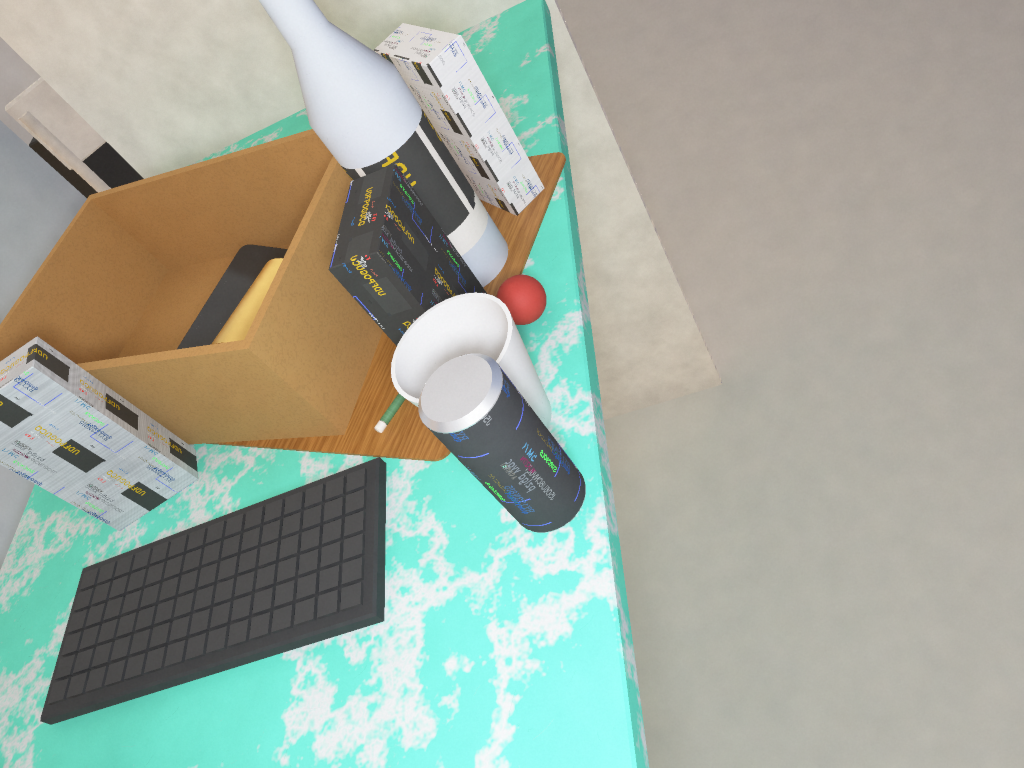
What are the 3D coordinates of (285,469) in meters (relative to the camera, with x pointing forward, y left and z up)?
(0.679, 0.190, -0.072)

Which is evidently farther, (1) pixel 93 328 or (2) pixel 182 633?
(1) pixel 93 328

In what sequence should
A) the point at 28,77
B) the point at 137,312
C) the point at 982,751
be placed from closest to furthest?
the point at 137,312
the point at 982,751
the point at 28,77

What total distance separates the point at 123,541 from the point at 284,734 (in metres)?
0.288

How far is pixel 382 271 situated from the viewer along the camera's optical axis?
544 mm

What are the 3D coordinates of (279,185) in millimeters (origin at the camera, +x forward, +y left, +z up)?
(806, 232, 198)

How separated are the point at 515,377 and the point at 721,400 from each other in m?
1.100

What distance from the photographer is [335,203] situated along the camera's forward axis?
681 mm

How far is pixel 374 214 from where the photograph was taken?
558mm

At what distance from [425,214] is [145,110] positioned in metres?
0.671

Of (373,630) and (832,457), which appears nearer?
(373,630)

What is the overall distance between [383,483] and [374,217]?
0.649 feet

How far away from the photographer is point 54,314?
84.3 centimetres

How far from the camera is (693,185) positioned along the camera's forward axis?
1.929 metres

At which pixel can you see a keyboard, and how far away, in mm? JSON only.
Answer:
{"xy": [226, 593], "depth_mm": 602}

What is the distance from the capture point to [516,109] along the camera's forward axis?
846 millimetres

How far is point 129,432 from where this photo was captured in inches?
26.19

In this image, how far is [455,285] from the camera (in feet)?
2.073

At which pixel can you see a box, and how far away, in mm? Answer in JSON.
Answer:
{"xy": [464, 114], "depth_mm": 657}
